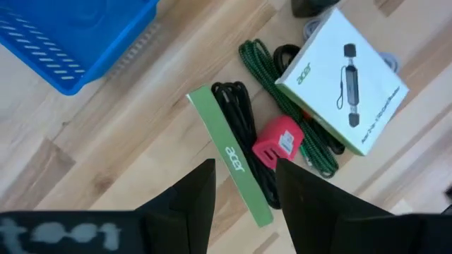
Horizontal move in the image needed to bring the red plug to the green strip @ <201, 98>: left.
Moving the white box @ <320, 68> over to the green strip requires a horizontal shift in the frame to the left.
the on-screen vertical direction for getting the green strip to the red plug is down
